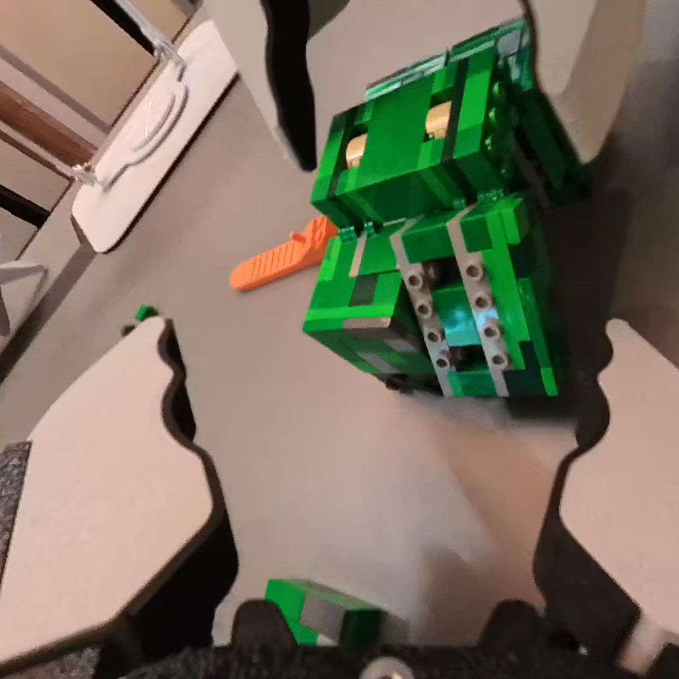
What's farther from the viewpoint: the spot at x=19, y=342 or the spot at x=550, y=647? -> the spot at x=19, y=342
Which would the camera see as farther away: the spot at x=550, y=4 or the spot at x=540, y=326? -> the spot at x=540, y=326
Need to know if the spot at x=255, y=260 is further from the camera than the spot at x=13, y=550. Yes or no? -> yes
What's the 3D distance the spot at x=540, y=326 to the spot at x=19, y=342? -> 47.1 cm
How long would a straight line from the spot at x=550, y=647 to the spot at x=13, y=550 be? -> 11.3 cm
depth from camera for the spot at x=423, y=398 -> 16.7 cm
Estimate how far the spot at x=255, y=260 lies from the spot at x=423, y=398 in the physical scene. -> 13.3 cm
